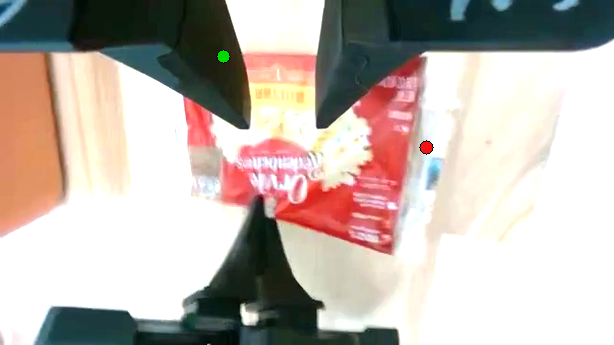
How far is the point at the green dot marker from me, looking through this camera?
Somewhere near 8.0 cm.
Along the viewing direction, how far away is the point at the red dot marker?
About 18.8 cm from the camera.
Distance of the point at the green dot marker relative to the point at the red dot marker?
About 14.4 cm.
